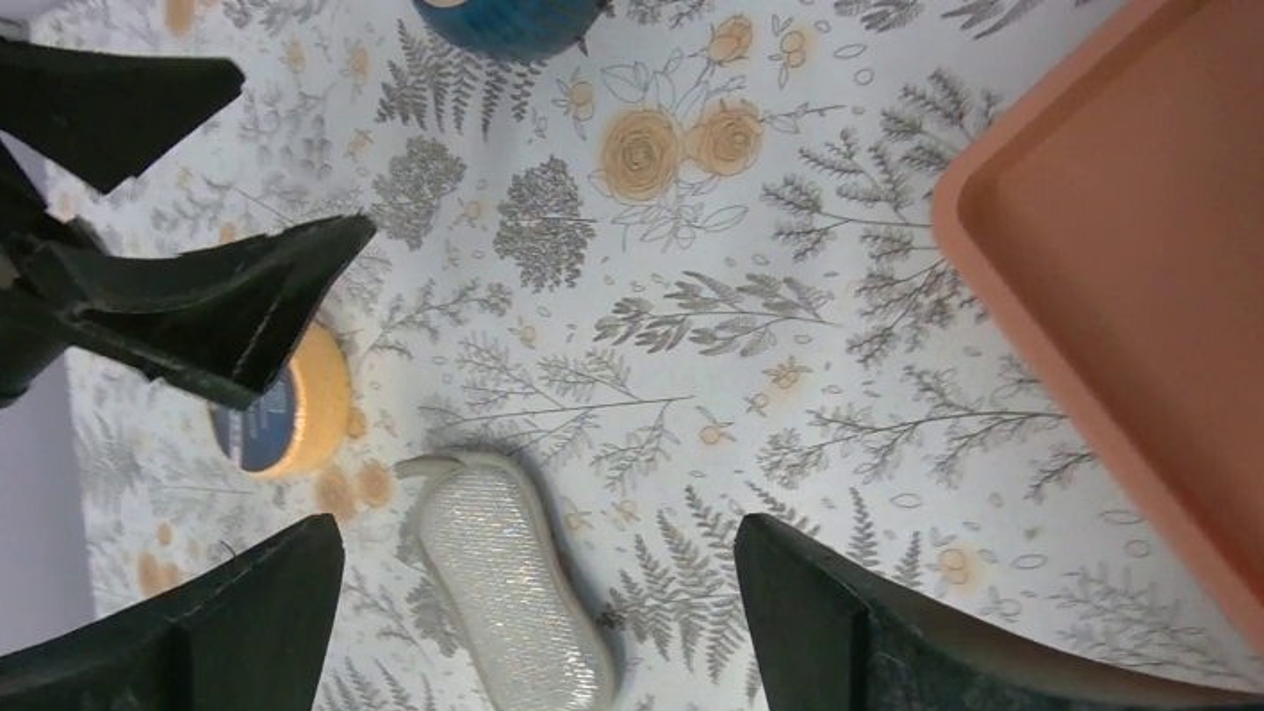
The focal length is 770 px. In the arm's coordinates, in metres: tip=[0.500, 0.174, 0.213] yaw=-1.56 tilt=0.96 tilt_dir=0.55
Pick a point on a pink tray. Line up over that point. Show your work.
Pink tray: at (1136, 268)
Going straight down, the gripper lands at: (835, 441)
Gap right in the image ≈ 0.094 m
Gap up in the image ≈ 0.060 m
Image right, in the arm's axes = (cos(yaw), sin(yaw)) = (cos(-1.56), sin(-1.56)) = (0.011, -1.000)
Image up, in the arm's axes = (-sin(yaw), cos(yaw)) = (1.000, 0.011)
Move = gap right · image right + gap up · image up = 0.094 · (0.011, -1.000) + 0.060 · (1.000, 0.011) = (0.061, -0.093) m
Target = tip + move = (0.500, 0.174) + (0.061, -0.093) = (0.561, 0.081) m
Distance to move = √(0.061² + (-0.093)²) = 0.111 m
Lined up before moving (within 0.02 m)? 0.111 ≥ 0.02, so no
